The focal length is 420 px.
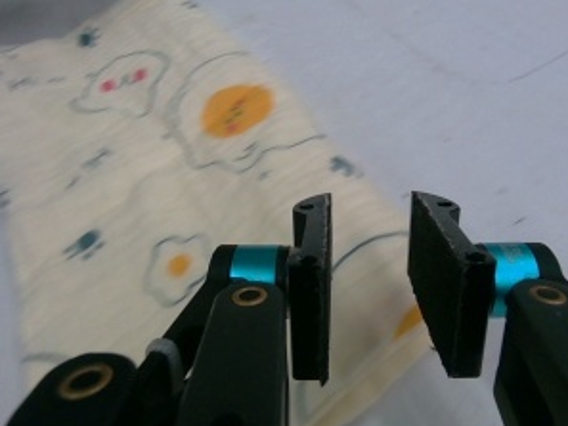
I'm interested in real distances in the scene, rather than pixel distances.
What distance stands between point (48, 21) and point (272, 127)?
23.5 centimetres

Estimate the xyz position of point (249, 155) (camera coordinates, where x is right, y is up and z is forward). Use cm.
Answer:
(-1.5, 2.6, 19.1)

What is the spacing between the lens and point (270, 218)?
17.1 cm

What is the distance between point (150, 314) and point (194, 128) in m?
0.097

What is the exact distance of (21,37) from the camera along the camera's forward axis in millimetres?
322

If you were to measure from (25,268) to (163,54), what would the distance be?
0.479 ft

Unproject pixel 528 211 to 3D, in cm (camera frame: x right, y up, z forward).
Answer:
(9.3, 0.1, 14.9)

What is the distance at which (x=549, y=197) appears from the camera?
0.150 m

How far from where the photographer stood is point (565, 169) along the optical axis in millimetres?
155

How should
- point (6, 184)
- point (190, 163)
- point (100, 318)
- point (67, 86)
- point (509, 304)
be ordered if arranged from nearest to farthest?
point (509, 304) < point (100, 318) < point (190, 163) < point (6, 184) < point (67, 86)

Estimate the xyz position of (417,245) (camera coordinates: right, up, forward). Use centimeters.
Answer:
(3.2, -0.8, 9.7)

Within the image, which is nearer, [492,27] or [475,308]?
[475,308]

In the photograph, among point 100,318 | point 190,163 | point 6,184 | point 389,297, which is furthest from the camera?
point 6,184

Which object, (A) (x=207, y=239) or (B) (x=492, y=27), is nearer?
(A) (x=207, y=239)

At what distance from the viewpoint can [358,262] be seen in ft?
0.447

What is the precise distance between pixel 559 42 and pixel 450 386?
0.180 metres

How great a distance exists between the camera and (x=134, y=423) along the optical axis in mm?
55

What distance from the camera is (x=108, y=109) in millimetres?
247

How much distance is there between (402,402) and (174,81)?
0.205 meters

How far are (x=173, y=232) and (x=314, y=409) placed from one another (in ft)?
0.314

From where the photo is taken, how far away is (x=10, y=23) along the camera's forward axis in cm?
33.9

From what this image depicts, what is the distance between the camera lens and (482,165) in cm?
16.6

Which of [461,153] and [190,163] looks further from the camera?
[190,163]
